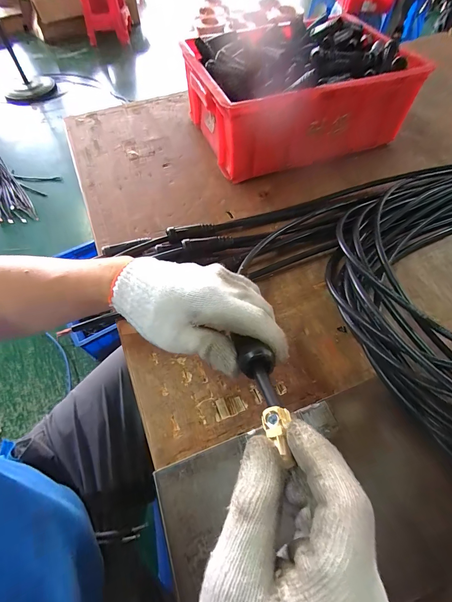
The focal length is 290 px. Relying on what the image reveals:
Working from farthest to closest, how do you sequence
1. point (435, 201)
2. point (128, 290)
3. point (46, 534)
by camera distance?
point (435, 201) → point (46, 534) → point (128, 290)

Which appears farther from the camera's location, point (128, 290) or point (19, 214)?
point (19, 214)

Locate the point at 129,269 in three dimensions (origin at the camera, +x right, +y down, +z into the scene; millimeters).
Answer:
(-85, -28, 259)

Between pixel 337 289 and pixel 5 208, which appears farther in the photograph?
pixel 5 208

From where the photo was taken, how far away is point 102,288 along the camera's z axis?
10.40 inches

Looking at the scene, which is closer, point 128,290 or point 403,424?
point 128,290

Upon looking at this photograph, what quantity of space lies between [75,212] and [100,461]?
1.702 meters

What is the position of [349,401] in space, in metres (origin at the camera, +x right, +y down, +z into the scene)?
(0.144, 0.118, 0.343)

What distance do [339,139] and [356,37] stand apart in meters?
0.206

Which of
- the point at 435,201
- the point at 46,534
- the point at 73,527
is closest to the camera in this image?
the point at 46,534

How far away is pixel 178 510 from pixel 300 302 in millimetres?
296

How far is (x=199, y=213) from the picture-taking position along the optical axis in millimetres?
539

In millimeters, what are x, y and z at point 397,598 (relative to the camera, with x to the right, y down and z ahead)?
(150, 261, 258)

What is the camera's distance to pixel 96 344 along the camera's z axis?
1.083 metres

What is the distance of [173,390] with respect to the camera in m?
0.370

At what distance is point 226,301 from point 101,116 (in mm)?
733

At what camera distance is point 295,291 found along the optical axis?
444 millimetres

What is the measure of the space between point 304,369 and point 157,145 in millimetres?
572

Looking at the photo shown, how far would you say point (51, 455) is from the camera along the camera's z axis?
1.412 ft

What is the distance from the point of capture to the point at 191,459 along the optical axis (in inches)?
12.42

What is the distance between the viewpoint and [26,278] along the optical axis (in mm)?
289

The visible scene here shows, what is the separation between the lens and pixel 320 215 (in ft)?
1.670

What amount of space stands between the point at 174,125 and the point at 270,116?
29.9 cm
